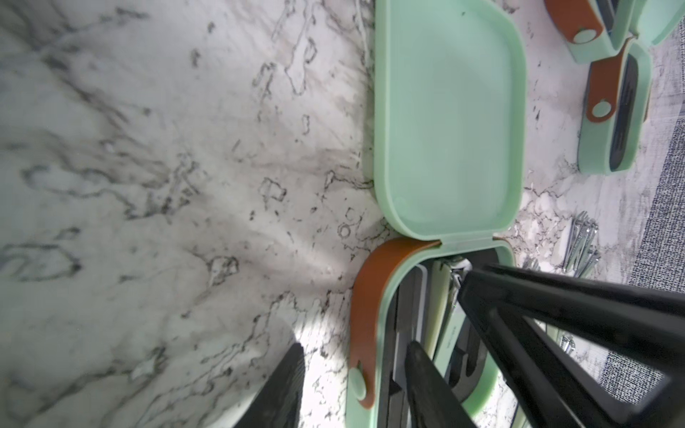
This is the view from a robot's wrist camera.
depth at pixel 427,406 - 67 mm
pixel 324,390 depth - 103 mm
more remote of pixel 138,202 and pixel 487,398 - Pixel 487,398
distance from camera to pixel 310,346 - 96 mm
